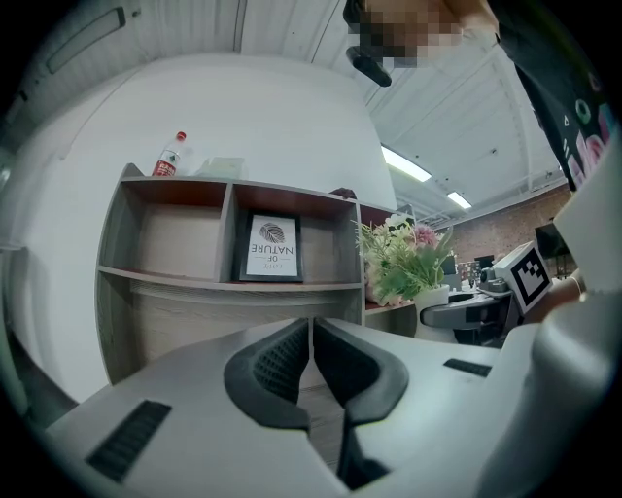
Question: need distance point (319, 178) to point (373, 217)
[centimeters]
Answer: 25.3 centimetres

Question: Point (373, 217) or point (221, 317), which one's closer?
Answer: Point (221, 317)

Question: what depth is point (319, 178) at
[centimeters]
Answer: 53.4 centimetres

Question: I'd like to know the distance between point (221, 317) and point (256, 239). [centimeters]
Answer: 23.9 centimetres

